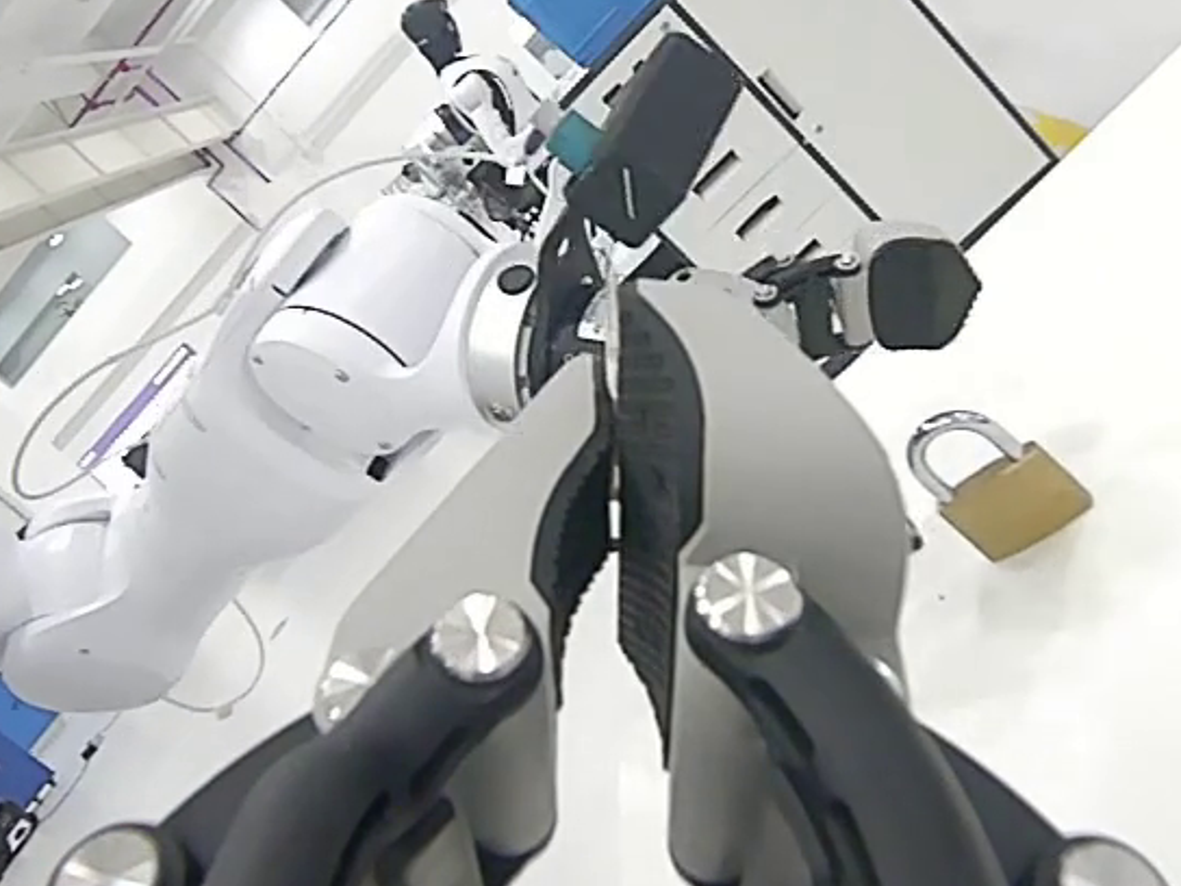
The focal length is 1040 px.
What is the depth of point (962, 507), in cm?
38.0
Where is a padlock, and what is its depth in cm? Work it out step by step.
Position in the image: (999, 485)
Opposite edges: (948, 523), (1030, 441)
Size in the image = sqrt((1030 - 948)**2 + (523 - 441)**2) = 116 px
Actual size ~ 4.2 cm
Depth = focal length * actual size / size in the image = 1040 * 4.2 / 116 = 37.7 cm
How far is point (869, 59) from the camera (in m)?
2.324
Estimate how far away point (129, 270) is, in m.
6.004
